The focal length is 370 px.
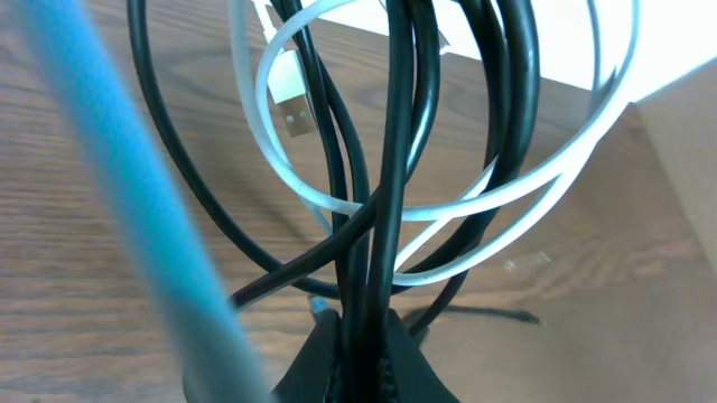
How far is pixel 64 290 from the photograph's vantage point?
8.82 inches

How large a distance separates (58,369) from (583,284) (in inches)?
21.07

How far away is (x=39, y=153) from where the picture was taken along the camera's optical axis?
0.799 ft

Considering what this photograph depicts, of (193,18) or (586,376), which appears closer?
(193,18)

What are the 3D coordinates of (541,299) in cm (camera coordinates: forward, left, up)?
(42.4, -21.1, -11.5)

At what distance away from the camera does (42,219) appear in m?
0.23

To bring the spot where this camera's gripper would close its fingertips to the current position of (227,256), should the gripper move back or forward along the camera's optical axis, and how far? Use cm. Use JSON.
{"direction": "forward", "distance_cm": 18.2}

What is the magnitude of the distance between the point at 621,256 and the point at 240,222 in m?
0.55

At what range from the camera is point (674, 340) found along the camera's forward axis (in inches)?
20.69

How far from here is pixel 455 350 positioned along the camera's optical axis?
0.34 metres

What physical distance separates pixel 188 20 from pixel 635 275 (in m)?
0.67

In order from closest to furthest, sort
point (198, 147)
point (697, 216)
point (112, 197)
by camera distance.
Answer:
point (112, 197) → point (198, 147) → point (697, 216)

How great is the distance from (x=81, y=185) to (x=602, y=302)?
0.58 meters

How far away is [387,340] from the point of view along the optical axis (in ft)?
0.25

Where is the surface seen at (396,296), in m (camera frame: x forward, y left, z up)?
(0.335, -0.032, -0.087)

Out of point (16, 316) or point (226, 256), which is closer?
point (16, 316)

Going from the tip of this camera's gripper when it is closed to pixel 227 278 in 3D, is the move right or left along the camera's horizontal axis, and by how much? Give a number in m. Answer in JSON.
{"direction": "left", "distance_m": 0.099}

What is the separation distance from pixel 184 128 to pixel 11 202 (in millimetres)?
119

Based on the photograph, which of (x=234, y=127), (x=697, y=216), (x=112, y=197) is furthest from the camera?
(x=697, y=216)

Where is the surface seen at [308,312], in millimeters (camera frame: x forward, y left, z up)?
(291, 42, -89)

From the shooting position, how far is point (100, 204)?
249 mm

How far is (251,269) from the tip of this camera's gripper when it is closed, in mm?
206

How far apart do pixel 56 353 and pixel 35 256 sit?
6.1 cm

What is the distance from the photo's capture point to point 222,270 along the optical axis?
272mm

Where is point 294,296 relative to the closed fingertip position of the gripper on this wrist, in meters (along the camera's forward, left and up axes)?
(0.195, 0.053, -0.042)

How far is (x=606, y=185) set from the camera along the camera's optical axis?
597 mm

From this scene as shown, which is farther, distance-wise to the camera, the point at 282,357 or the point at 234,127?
the point at 234,127
